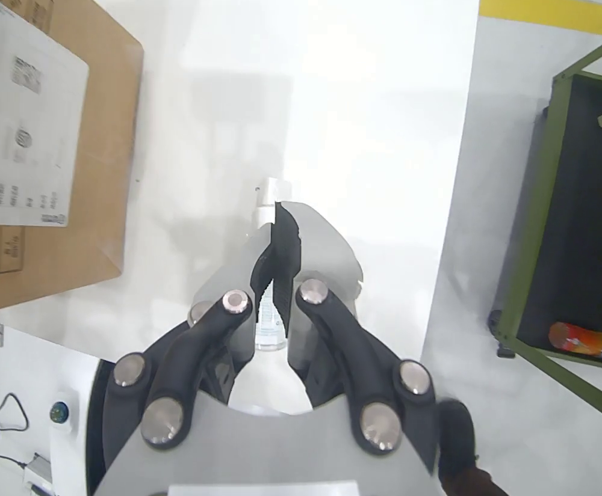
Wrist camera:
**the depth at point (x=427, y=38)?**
23.4 cm.

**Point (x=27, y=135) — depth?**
16.4 cm.

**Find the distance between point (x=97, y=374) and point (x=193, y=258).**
52.9 cm.

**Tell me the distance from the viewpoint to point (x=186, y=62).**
25.6 cm.

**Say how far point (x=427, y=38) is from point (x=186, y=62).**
22.1 cm.

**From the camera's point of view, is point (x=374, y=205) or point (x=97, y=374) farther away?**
Point (x=97, y=374).

